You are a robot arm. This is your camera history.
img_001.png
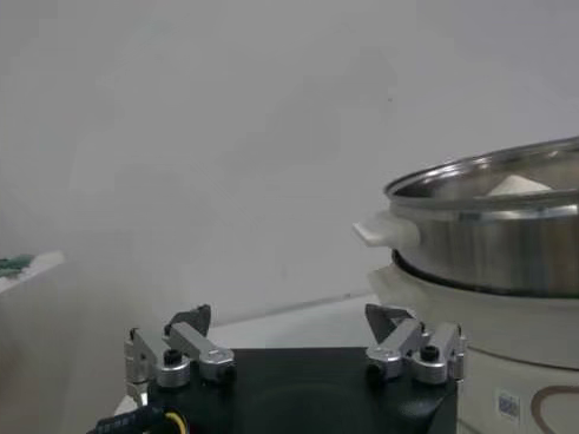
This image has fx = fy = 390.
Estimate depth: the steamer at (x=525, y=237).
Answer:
Around 273 millimetres.
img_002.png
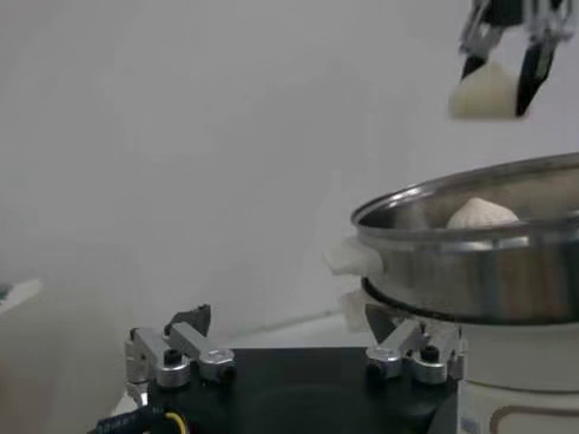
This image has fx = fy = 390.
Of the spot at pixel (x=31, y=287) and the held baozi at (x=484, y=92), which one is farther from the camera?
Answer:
The spot at pixel (x=31, y=287).
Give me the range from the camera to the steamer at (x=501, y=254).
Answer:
Around 276 millimetres.
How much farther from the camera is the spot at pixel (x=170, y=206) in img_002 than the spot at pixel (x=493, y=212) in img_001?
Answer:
415 millimetres.
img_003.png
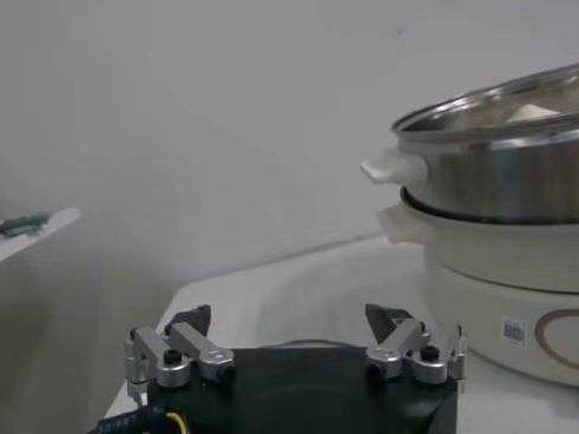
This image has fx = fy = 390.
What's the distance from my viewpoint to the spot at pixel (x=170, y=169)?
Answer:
Around 710 millimetres.
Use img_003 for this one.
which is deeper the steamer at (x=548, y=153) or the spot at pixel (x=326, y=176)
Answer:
The spot at pixel (x=326, y=176).
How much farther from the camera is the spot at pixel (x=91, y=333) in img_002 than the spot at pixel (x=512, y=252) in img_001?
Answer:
450 millimetres.
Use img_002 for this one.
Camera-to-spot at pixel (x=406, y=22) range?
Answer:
Around 663 millimetres.
